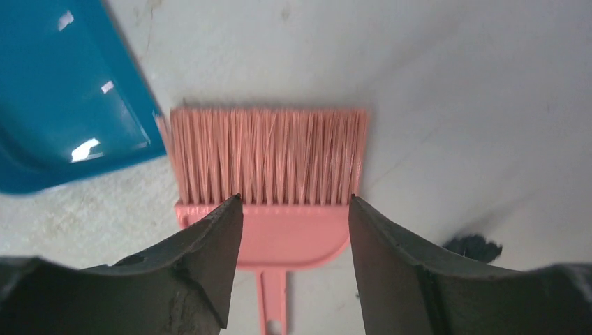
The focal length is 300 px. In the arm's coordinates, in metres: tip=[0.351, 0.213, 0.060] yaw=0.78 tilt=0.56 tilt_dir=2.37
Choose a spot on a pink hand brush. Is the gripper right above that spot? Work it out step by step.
Pink hand brush: at (278, 156)
Spot straight below the gripper: (296, 171)
Error right in the picture ≈ -0.011 m
Error up in the picture ≈ 0.010 m
Picture right, in the arm's axes = (cos(yaw), sin(yaw)) = (cos(0.78), sin(0.78)) = (0.711, 0.703)
Picture up, in the arm's axes = (-sin(yaw), cos(yaw)) = (-0.703, 0.711)
Move = error right × picture right + error up × picture up = -0.011 × (0.711, 0.703) + 0.010 × (-0.703, 0.711) = (-0.015, -0.001) m
Goal = tip + move = (0.351, 0.213) + (-0.015, -0.001) = (0.336, 0.212) m
Length of the move = √((-0.015)² + (-0.001)²) = 0.015 m
Lined up (within 0.02 m)? 0.015 < 0.02, so yes
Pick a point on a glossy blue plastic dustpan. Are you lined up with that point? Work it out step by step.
Glossy blue plastic dustpan: at (79, 132)
Spot straight below the gripper: (296, 171)
Error right in the picture ≈ -0.135 m
Error up in the picture ≈ 0.025 m
Picture right, in the arm's axes = (cos(yaw), sin(yaw)) = (cos(0.78), sin(0.78)) = (0.711, 0.703)
Picture up, in the arm's axes = (-sin(yaw), cos(yaw)) = (-0.703, 0.711)
Move = error right × picture right + error up × picture up = -0.135 × (0.711, 0.703) + 0.025 × (-0.703, 0.711) = (-0.114, -0.077) m
Goal = tip + move = (0.351, 0.213) + (-0.114, -0.077) = (0.237, 0.136) m
Length of the move = √((-0.114)² + (-0.077)²) = 0.138 m
Lined up (within 0.02 m)? 0.138 ≥ 0.02, so no
